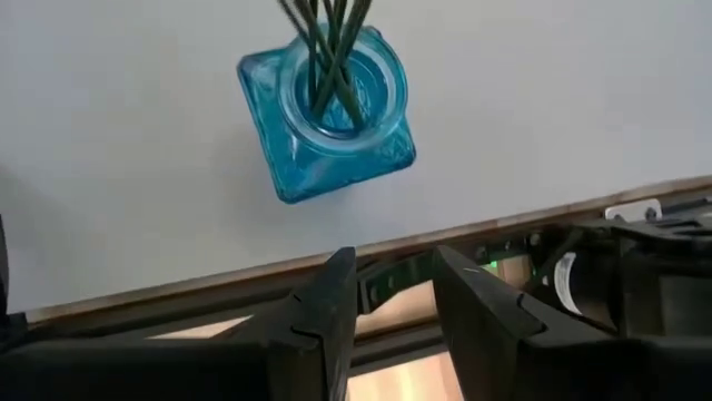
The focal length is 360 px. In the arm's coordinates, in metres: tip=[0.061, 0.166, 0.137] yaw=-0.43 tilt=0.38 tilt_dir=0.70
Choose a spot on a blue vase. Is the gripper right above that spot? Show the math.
Blue vase: pixel (328, 111)
Spot straight below the gripper: (342, 225)
Gap right in the picture ≈ -0.018 m
Gap up in the picture ≈ 0.054 m
Picture right, in the arm's axes = (cos(yaw), sin(yaw)) = (cos(-0.43), sin(-0.43)) = (0.909, -0.417)
Picture up, in the arm's axes = (-sin(yaw), cos(yaw)) = (0.417, 0.909)
Move = gap right × picture right + gap up × picture up = -0.018 × (0.909, -0.417) + 0.054 × (0.417, 0.909) = (0.006, 0.057) m
Target = tip + move = (0.061, 0.166) + (0.006, 0.057) = (0.067, 0.223) m
Distance to move = √(0.006² + 0.057²) = 0.057 m
Lined up (within 0.02 m)? 0.057 ≥ 0.02, so no
